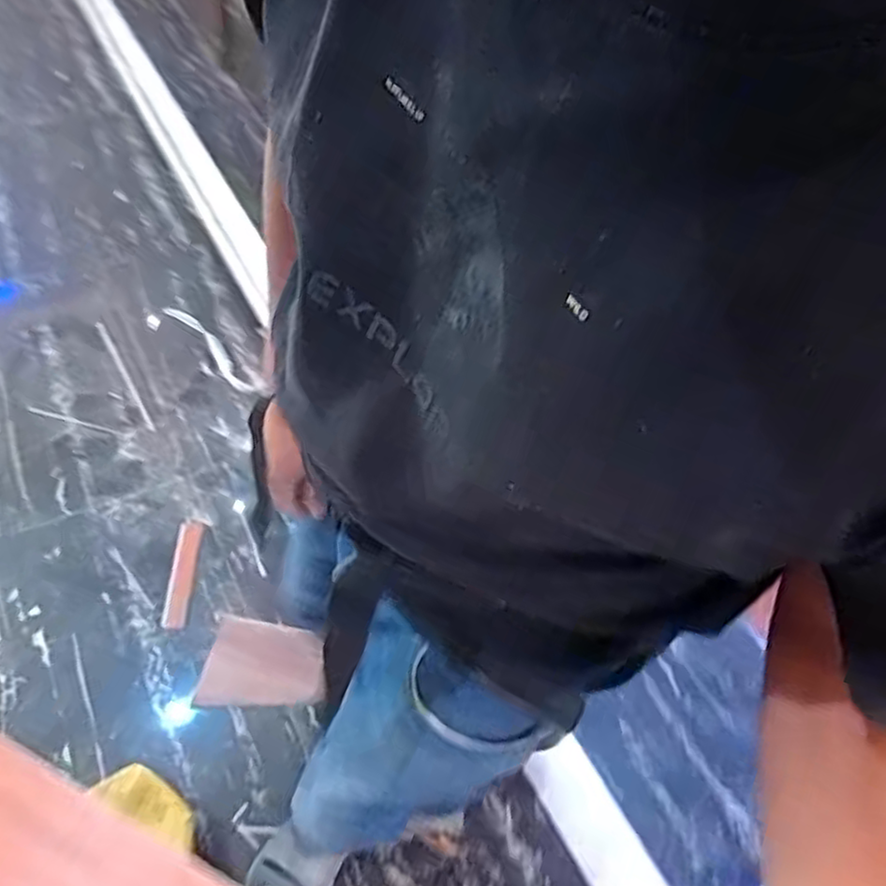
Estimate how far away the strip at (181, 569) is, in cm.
146.7
